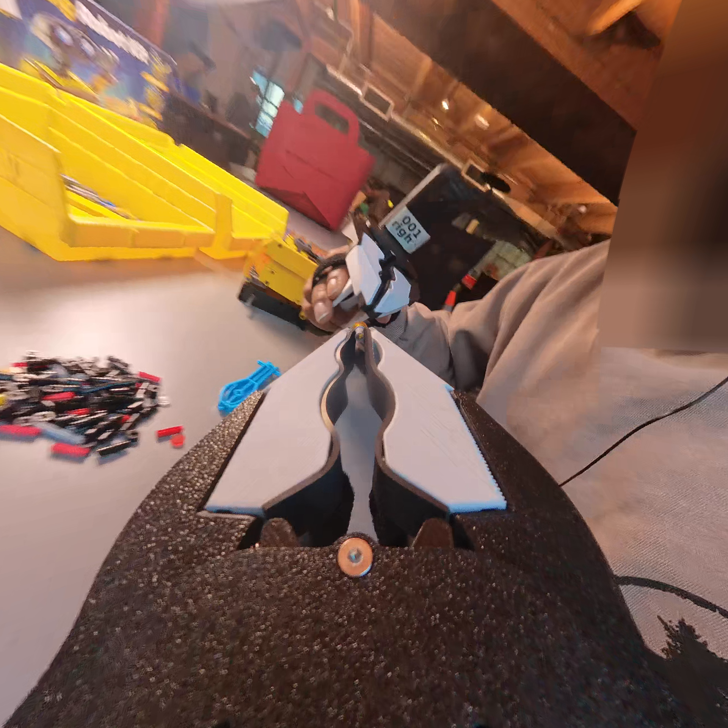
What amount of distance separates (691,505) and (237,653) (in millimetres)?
239

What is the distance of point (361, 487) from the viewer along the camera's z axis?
0.268 m

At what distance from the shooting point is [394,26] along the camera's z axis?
9.853ft

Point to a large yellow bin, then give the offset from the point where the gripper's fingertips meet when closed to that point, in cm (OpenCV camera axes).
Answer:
(117, 196), offset (-36.8, -23.5, 30.4)

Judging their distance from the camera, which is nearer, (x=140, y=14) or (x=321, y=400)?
(x=321, y=400)

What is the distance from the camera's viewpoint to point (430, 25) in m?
2.980

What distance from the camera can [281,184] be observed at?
3.255ft

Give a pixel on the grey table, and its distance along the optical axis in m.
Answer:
(83,516), 0.154 m

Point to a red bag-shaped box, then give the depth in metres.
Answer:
(311, 165), 0.970 metres

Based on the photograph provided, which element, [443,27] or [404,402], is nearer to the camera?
[404,402]

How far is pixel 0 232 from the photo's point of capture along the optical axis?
292 mm

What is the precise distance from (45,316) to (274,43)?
14.483ft

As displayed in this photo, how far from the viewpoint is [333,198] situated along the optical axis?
1013mm

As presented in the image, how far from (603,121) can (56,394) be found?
4902 mm

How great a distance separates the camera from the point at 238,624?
0.044 metres

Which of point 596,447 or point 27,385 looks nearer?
point 27,385

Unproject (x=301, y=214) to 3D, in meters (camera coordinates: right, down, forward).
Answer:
(-0.219, -0.521, 1.064)

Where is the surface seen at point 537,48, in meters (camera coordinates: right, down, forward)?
(1.715, -3.127, 3.026)

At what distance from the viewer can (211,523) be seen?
0.199 ft

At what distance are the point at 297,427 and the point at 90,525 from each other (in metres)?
0.152
